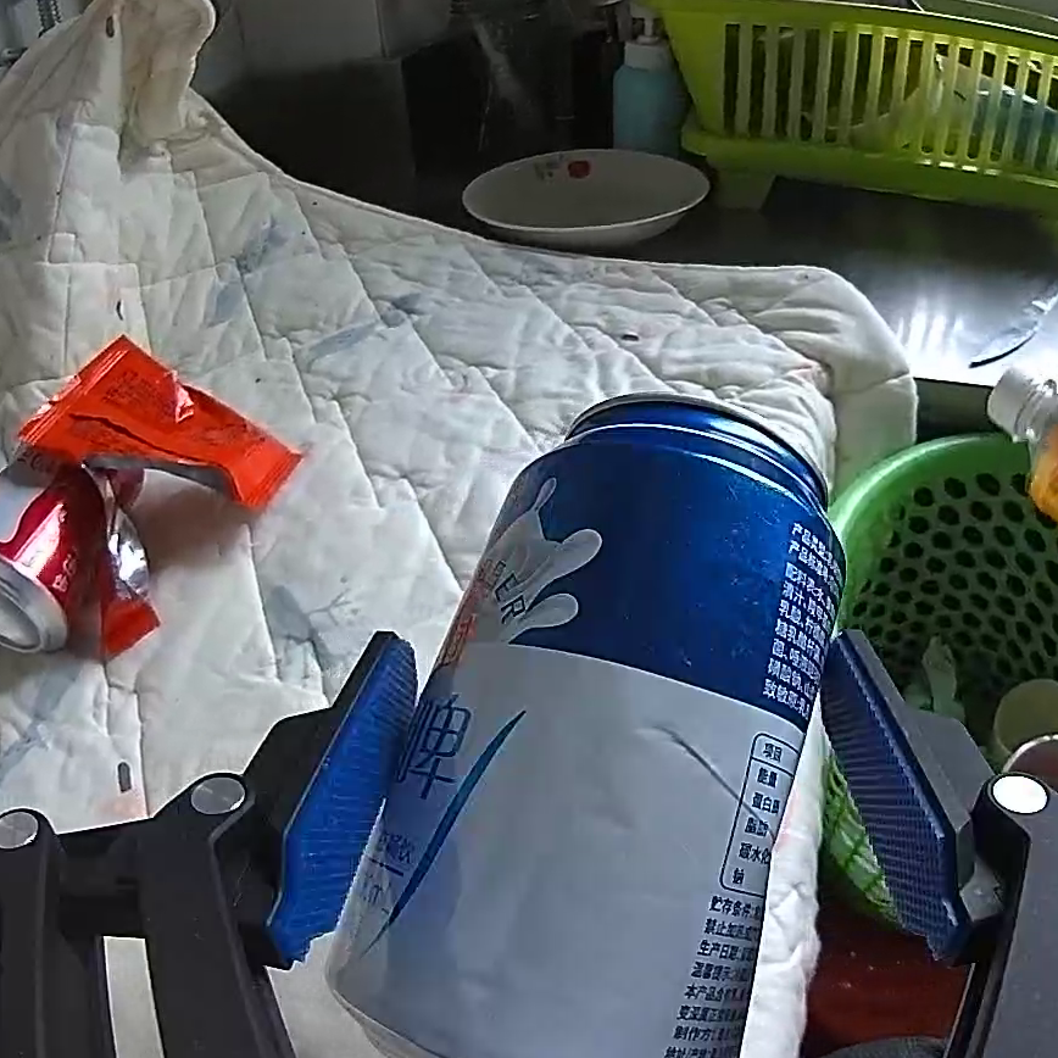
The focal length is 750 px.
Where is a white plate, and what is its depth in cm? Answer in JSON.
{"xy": [584, 195], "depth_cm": 59.1}
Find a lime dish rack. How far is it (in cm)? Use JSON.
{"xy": [919, 92], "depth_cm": 48.3}
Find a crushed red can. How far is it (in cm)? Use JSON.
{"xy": [29, 567], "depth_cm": 21.7}
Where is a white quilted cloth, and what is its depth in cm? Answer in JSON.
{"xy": [371, 347], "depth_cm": 40.6}
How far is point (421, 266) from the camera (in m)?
0.462
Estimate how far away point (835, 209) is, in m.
0.581
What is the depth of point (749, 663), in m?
0.099
